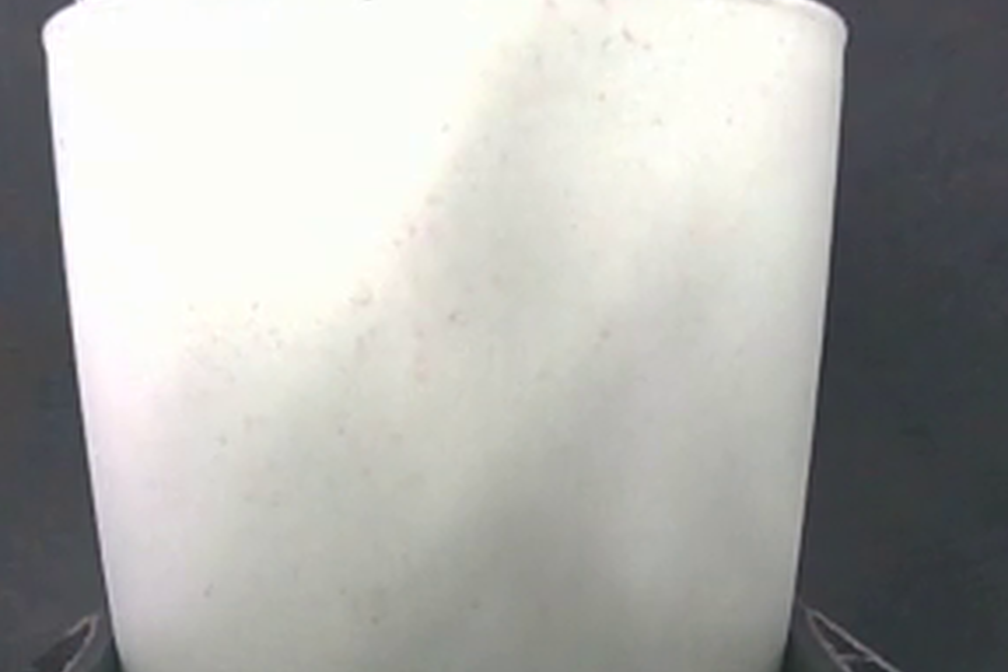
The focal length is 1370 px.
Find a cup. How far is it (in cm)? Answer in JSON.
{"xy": [446, 250], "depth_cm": 9.1}
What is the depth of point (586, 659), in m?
0.10
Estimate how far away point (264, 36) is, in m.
0.09
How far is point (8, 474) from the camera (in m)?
0.21
